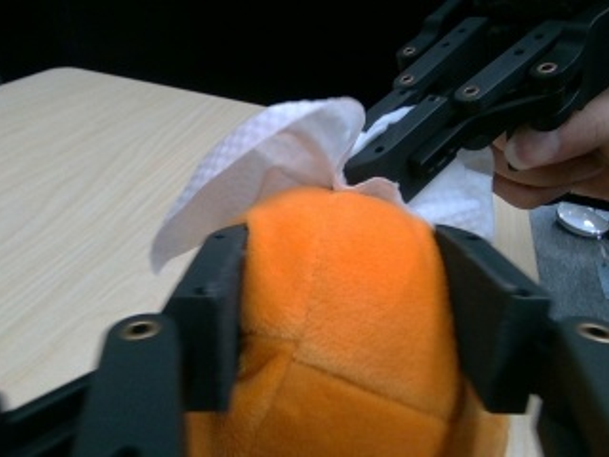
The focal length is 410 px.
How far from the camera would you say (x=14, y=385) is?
19.9 cm

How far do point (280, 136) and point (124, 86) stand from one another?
1.611 ft

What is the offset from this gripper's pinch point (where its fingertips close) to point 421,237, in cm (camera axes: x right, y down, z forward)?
(1.9, -0.5, -1.4)

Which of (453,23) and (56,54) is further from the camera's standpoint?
(56,54)

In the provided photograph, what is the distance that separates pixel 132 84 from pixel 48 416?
21.04 inches

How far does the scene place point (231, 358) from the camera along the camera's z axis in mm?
79

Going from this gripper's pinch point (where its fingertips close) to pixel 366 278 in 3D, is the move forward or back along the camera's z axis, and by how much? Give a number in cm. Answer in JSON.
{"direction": "back", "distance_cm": 2.6}

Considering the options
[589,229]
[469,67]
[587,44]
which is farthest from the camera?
[589,229]

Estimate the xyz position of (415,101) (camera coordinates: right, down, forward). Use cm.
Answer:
(3.9, -4.5, 14.6)

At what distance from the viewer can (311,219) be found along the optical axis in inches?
3.80

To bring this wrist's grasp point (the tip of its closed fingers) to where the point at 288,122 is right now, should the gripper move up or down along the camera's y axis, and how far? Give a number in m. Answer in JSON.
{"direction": "up", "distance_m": 0.033}

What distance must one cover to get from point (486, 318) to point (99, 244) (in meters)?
0.27

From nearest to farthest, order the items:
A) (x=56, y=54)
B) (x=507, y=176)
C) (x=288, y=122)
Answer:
1. (x=288, y=122)
2. (x=507, y=176)
3. (x=56, y=54)

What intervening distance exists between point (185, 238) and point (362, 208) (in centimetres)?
5.4

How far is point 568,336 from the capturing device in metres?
0.07

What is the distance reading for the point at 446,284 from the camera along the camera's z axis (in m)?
0.09

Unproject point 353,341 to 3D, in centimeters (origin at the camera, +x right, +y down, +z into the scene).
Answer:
(0.9, 2.2, 8.1)

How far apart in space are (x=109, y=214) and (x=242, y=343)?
266mm

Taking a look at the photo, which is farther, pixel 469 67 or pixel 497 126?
pixel 469 67

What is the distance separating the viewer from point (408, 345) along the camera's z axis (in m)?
0.08

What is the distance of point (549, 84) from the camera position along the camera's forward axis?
0.421 ft

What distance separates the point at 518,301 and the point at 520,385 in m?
0.02

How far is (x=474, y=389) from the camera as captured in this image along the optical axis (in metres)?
0.08

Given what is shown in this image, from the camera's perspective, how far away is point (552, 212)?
5.462ft

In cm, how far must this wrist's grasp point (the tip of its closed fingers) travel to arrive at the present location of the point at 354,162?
3.4

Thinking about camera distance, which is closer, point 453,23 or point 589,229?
point 453,23

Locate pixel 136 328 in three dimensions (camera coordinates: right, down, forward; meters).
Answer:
(-0.027, 0.016, 0.066)
